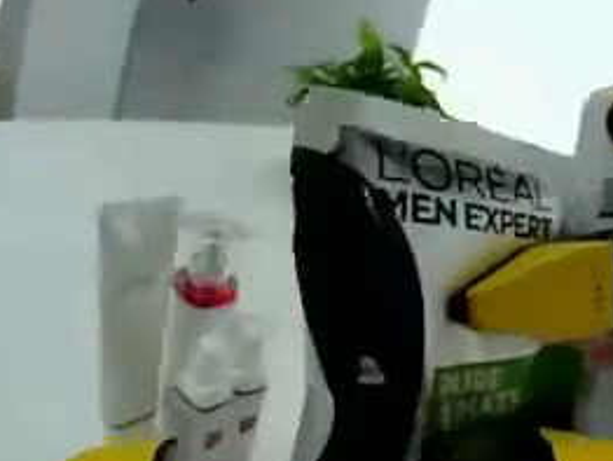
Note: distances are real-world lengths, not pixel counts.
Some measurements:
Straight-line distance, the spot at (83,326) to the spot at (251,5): two hundred seventy-nine centimetres.
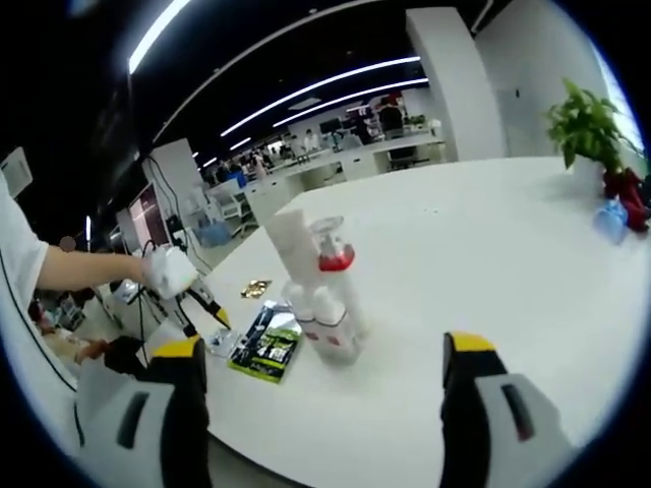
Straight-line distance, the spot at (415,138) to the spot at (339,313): three hundred six centimetres.
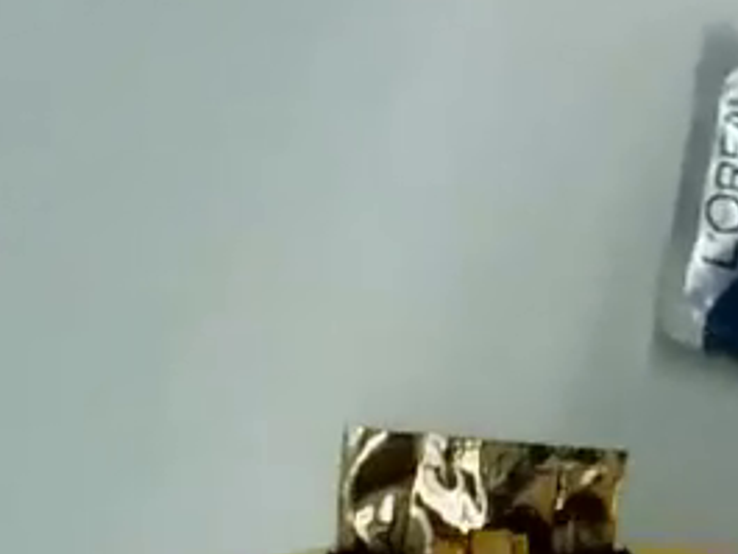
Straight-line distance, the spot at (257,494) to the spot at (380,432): three centimetres.
